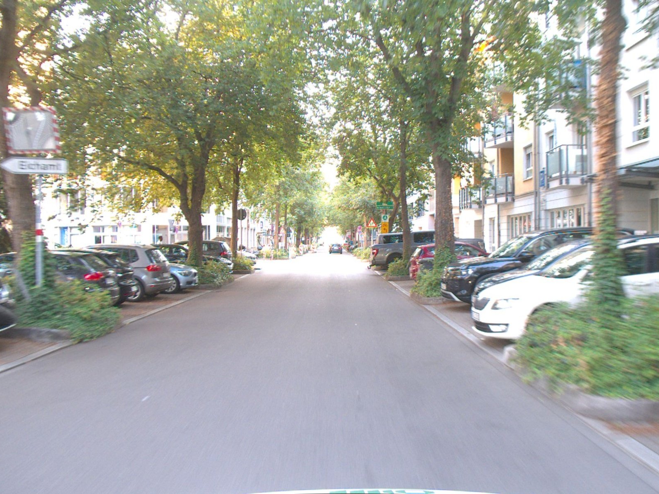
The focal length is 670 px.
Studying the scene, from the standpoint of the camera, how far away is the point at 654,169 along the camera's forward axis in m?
18.2

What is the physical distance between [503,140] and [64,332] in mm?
26621

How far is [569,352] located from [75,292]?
8902 mm

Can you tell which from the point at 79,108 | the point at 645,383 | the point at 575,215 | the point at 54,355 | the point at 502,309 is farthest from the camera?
the point at 575,215

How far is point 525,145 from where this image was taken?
3071cm

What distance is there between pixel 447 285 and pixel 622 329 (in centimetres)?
900

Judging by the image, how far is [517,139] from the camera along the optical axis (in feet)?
105

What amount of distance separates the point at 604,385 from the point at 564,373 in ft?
2.39

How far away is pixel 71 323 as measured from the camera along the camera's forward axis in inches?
441

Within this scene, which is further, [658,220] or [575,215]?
[575,215]

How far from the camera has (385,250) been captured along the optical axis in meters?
32.7

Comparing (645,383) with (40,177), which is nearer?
(645,383)

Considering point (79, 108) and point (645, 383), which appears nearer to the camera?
point (645, 383)

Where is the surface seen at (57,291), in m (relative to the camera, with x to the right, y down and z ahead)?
(-4.81, 0.75, 11.91)

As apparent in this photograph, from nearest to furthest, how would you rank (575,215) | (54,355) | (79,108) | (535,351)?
(535,351) < (54,355) < (79,108) < (575,215)

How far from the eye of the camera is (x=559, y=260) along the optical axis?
35.6ft

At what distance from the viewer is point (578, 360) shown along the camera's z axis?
253 inches

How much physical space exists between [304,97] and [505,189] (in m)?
15.2

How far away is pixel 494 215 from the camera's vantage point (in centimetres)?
3706

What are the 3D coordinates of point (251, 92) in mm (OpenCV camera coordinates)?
(-2319, -4422, 19979)

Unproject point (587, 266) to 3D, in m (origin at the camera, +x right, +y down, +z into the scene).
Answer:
(3.03, 0.22, 7.74)

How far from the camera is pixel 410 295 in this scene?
20.0 metres

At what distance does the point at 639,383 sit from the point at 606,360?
437mm
